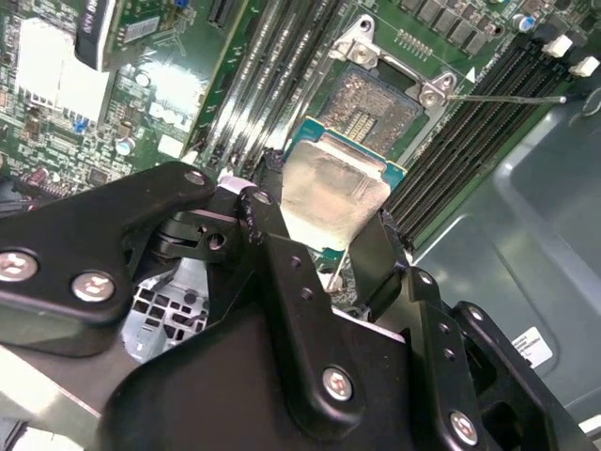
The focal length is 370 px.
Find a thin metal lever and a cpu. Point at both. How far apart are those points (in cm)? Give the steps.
Thin metal lever: pixel (506, 97), depth ≈ 20.7 cm
Cpu: pixel (334, 193), depth ≈ 14.5 cm
Difference in the image plane ≈ 11.9 cm
Depth difference = 20.7 - 14.5 = 6.2 cm
Distance = √(difference in the image plane² + depth difference²) = √(11.9² + 6.2²) = 13.4 cm
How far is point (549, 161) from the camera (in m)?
0.21
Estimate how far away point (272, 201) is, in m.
0.12
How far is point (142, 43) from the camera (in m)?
0.17
